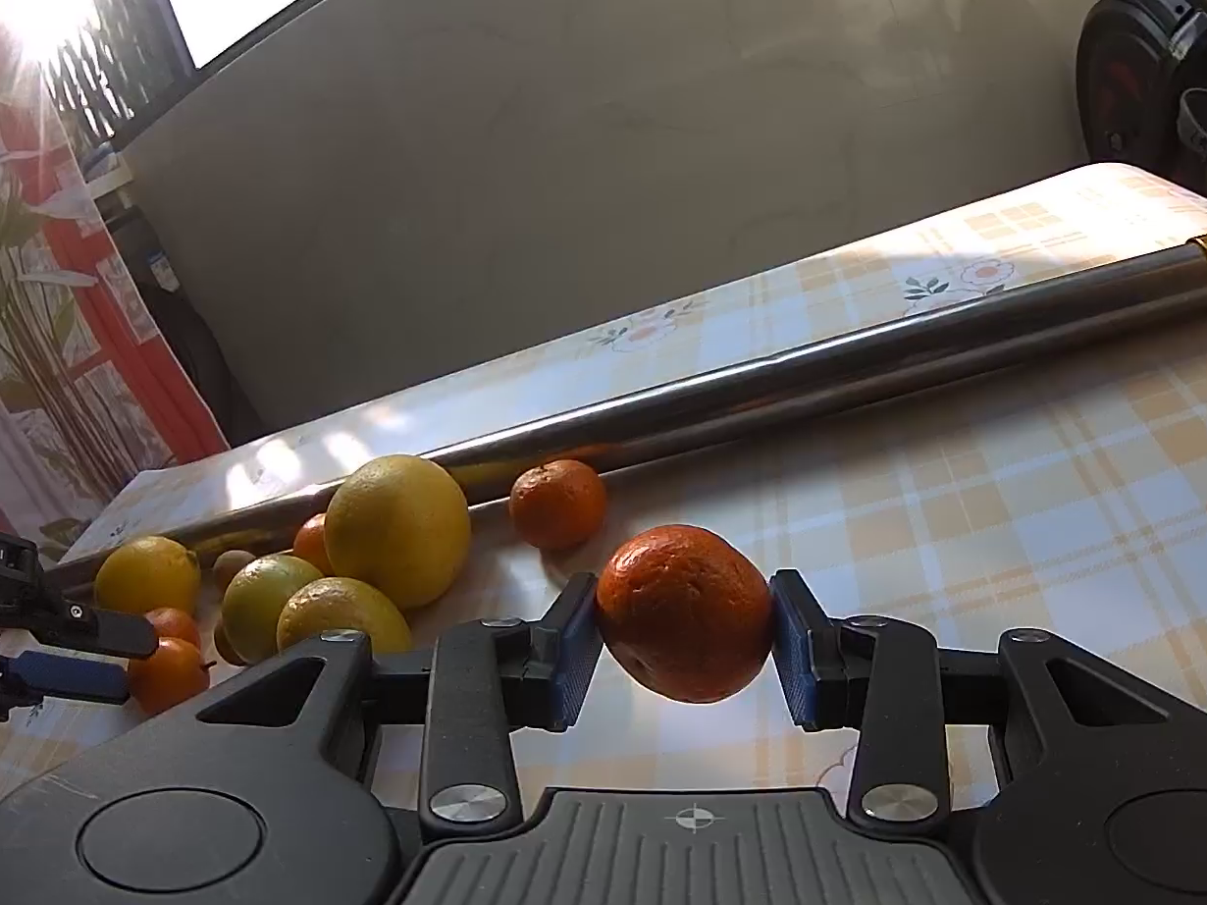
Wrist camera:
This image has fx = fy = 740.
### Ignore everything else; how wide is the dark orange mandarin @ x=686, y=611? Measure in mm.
Roughly 34 mm.

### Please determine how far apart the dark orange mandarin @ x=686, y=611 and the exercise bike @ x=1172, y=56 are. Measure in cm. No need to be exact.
Best guess: 101 cm.

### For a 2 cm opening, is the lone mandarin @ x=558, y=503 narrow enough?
no

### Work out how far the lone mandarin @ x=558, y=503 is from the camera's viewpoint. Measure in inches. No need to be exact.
Its depth is about 10 in.

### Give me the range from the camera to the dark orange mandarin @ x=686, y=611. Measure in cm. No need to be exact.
The depth is 12 cm.

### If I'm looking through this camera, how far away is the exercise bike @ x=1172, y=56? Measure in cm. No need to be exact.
Roughly 72 cm.

